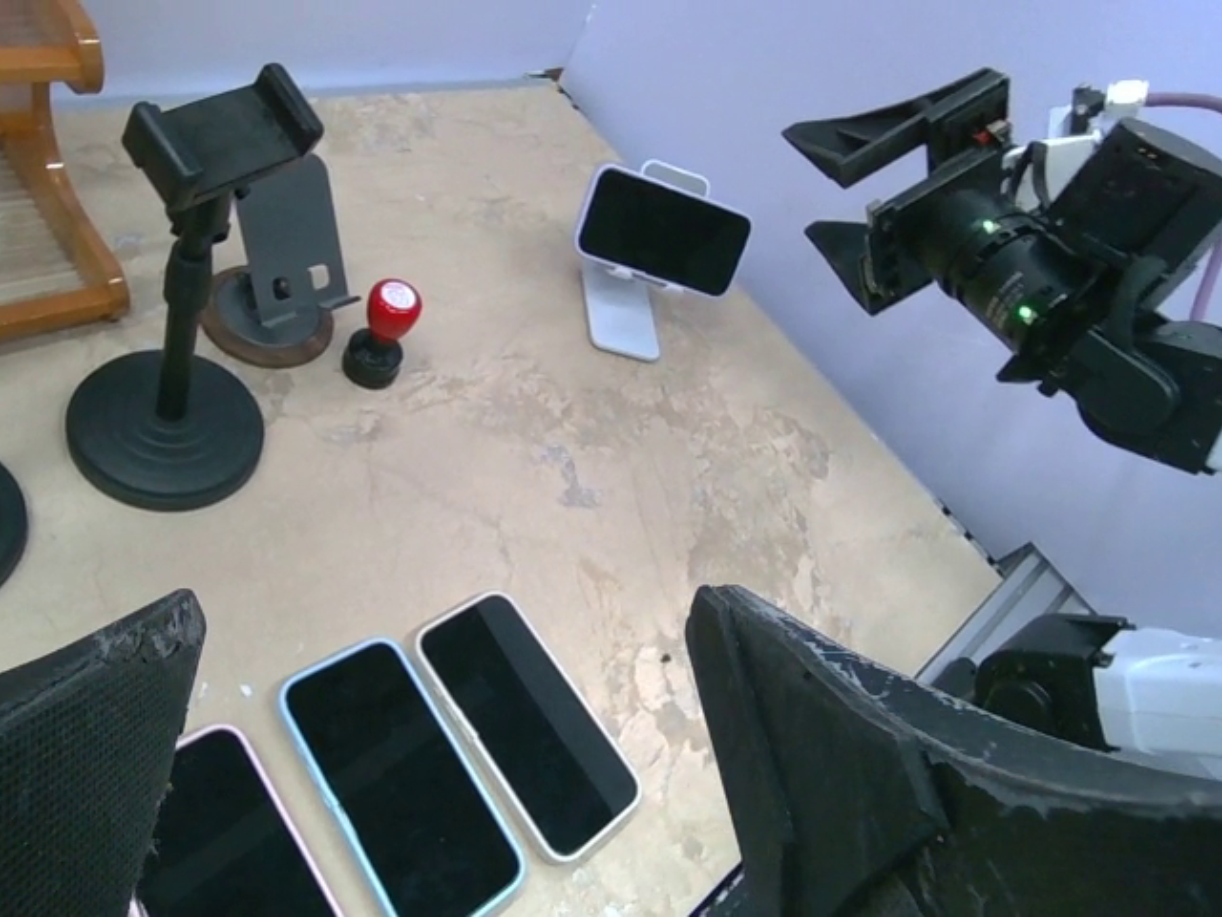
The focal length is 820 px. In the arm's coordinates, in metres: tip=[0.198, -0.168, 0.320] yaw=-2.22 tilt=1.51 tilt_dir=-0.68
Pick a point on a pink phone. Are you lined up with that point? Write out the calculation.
Pink phone: pixel (231, 864)
Going straight down, the gripper lands at: (241, 911)
Gap right in the picture ≈ -0.008 m
Gap up in the picture ≈ 0.017 m
Picture right, in the arm's axes = (cos(yaw), sin(yaw)) = (cos(-2.22), sin(-2.22)) = (-0.605, -0.797)
Picture up, in the arm's axes = (-sin(yaw), cos(yaw)) = (0.797, -0.605)
Move = gap right × picture right + gap up × picture up = -0.008 × (-0.605, -0.797) + 0.017 × (0.797, -0.605) = (0.018, -0.004) m
Target = tip + move = (0.198, -0.168) + (0.018, -0.004) = (0.216, -0.172) m
Distance to move = √(0.018² + (-0.004)²) = 0.018 m
Lined up (within 0.02 m)? 0.018 < 0.02, so yes
